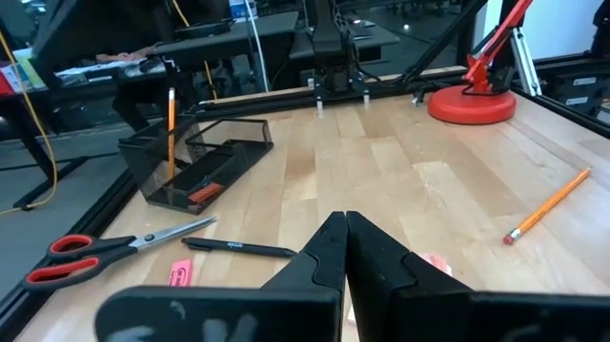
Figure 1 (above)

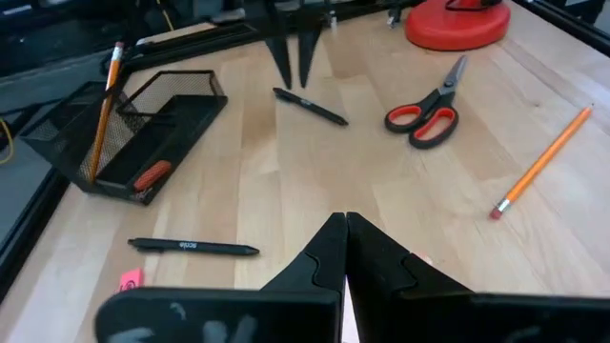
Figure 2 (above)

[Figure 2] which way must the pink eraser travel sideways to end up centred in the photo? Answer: right
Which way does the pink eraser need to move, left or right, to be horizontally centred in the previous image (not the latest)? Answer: right
